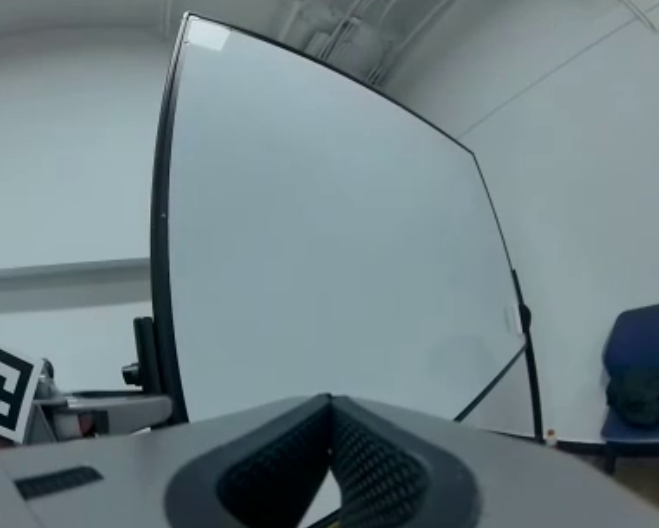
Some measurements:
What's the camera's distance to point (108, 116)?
roughly 943mm

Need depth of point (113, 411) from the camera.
roughly 165mm

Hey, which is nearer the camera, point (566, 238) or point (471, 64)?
point (566, 238)

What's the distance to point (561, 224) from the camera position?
roughly 1134mm

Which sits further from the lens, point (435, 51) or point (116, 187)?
point (435, 51)

